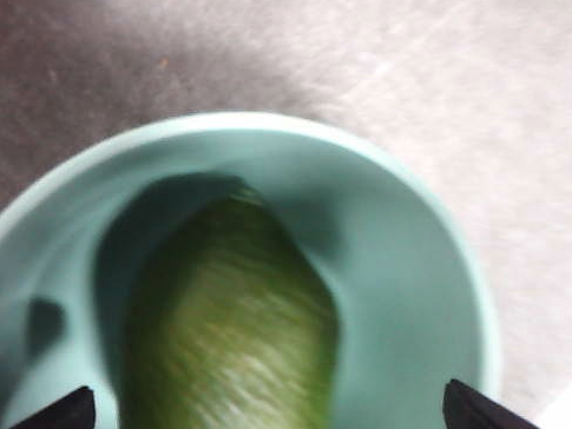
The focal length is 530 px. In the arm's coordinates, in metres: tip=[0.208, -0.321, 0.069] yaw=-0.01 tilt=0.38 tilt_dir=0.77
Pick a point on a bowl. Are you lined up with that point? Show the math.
Bowl: pixel (25, 327)
Spot straight below the gripper: (276, 397)
Offset right in the picture ≈ -0.057 m
Offset up in the picture ≈ 0.014 m
Picture right, in the arm's axes = (cos(yaw), sin(yaw)) = (cos(-0.01), sin(-0.01)) = (1.000, -0.010)
Picture up, in the arm's axes = (-sin(yaw), cos(yaw)) = (0.010, 1.000)
Move = offset right × picture right + offset up × picture up = -0.057 × (1.000, -0.010) + 0.014 × (0.010, 1.000) = (-0.057, 0.015) m
New position = tip + move = (0.208, -0.321) + (-0.057, 0.015) = (0.151, -0.306) m
Distance to move = √((-0.057)² + 0.015²) = 0.059 m
Lined up (within 0.02 m)? 0.059 ≥ 0.02, so no
